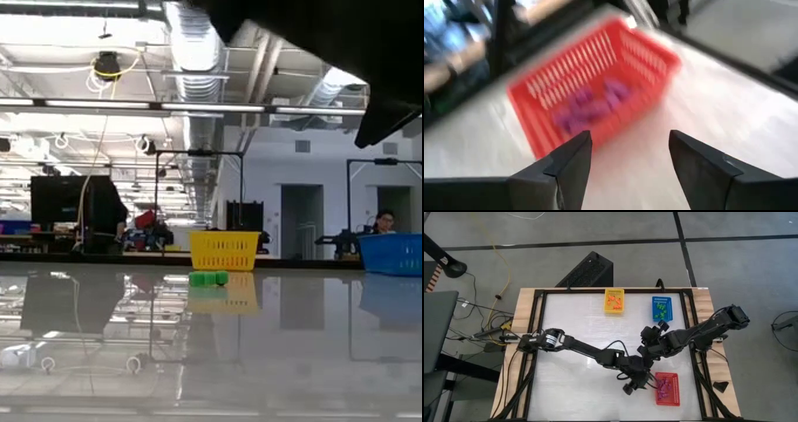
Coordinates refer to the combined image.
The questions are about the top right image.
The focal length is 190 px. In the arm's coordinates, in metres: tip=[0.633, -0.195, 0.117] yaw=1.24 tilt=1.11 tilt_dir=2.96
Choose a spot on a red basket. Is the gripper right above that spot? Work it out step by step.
Red basket: at (646, 52)
Where the gripper would land: (651, 190)
Offset right in the picture ≈ 0.020 m (measured in the arm's xy plane; from this camera angle, the point appears left of the landing spot)
Offset up in the picture ≈ 0.112 m
Picture right, in the arm's axes = (cos(yaw), sin(yaw)) = (cos(1.24), sin(1.24)) = (0.325, 0.946)
Picture up, in the arm's axes = (-sin(yaw), cos(yaw)) = (-0.946, 0.325)
Move = offset right · picture right + offset up · picture up = 0.020 · (0.325, 0.946) + 0.112 · (-0.946, 0.325) = (-0.099, 0.055) m
New position = tip + move = (0.633, -0.195) + (-0.099, 0.055) = (0.534, -0.140) m
Length of the move = √((-0.099)² + 0.055²) = 0.113 m
Lined up (within 0.02 m)? 0.113 ≥ 0.02, so no
